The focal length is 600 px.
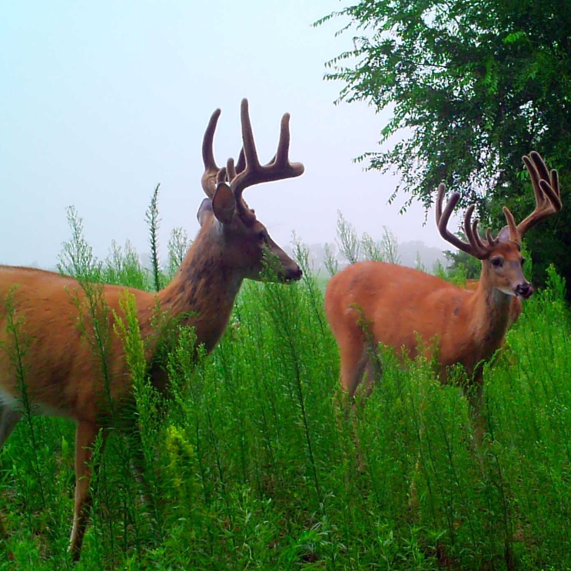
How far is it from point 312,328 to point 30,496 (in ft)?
4.16

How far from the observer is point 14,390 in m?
1.99

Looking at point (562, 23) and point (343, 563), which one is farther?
point (562, 23)

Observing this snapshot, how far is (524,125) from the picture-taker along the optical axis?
23.5 ft

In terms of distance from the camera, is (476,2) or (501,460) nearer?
(501,460)

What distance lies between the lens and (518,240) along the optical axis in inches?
121

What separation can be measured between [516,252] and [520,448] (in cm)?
116

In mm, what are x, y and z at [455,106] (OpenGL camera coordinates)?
(2169, 2284, -7629)

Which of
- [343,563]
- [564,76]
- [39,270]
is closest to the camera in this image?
[343,563]

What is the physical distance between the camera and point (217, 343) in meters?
2.15

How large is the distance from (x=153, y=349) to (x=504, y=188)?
21.1 ft

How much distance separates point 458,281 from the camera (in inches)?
158

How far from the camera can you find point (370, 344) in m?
3.26

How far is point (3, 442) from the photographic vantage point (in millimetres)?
2245

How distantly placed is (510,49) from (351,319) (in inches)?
226

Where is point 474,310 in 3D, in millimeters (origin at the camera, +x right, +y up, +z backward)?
(949, -125, -2979)

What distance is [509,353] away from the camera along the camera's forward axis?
9.35 feet

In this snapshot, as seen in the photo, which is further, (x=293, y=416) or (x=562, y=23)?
(x=562, y=23)

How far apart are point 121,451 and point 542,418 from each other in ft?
4.71

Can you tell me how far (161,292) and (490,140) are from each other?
6.04 meters

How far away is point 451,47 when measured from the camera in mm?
7820

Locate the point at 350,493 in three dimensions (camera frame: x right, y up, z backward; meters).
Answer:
(0.19, -0.62, -1.75)

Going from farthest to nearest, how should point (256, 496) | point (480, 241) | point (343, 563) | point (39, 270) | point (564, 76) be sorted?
point (564, 76) > point (480, 241) > point (39, 270) > point (256, 496) > point (343, 563)
